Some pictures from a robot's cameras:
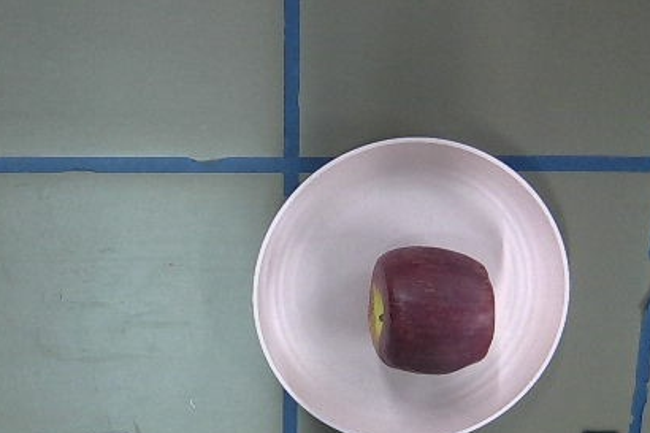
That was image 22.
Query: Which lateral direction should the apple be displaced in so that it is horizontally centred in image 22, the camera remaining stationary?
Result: left
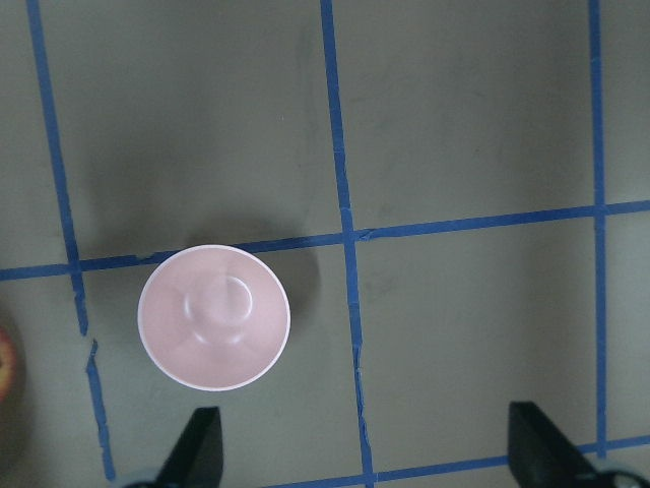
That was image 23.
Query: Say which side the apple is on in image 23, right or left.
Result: left
